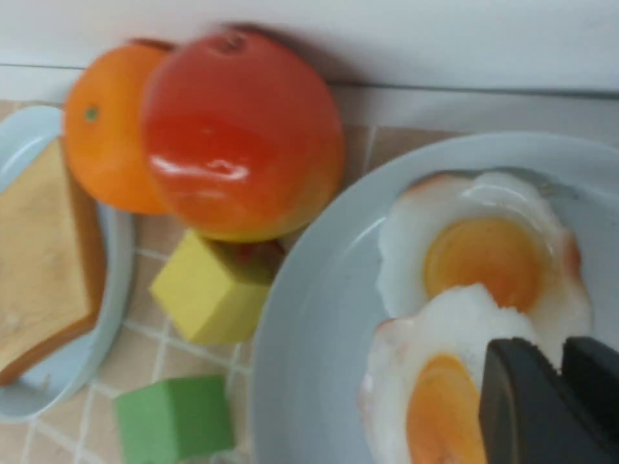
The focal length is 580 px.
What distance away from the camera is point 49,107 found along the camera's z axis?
1.161 feet

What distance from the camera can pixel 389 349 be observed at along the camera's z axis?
16.5 centimetres

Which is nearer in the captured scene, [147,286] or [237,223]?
[237,223]

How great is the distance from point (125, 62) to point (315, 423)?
0.567ft

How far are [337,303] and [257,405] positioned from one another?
0.052 m

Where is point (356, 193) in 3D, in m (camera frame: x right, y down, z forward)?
(0.018, -0.015, 0.224)

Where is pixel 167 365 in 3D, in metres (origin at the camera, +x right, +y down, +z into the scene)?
(-0.072, 0.068, 0.296)

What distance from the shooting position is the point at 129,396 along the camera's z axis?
0.843 ft

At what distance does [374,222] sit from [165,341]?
0.137 meters

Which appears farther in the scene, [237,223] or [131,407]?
[131,407]

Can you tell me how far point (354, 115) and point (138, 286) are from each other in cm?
15.3

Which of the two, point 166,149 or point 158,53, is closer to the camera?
point 166,149

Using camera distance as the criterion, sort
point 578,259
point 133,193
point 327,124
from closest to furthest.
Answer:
point 578,259, point 327,124, point 133,193

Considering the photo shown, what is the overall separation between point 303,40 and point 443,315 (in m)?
0.116

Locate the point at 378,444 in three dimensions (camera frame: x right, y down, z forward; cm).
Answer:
(2.0, 6.0, 16.4)

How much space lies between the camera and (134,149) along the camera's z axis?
0.253 meters

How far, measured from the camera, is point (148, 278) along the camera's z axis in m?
0.313

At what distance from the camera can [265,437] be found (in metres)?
0.232

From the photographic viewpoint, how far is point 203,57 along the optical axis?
200mm

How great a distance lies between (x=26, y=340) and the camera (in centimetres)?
33.6

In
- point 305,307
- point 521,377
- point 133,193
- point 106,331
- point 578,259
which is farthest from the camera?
point 106,331

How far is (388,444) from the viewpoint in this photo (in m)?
0.159

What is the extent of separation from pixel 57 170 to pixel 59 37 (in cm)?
7.7
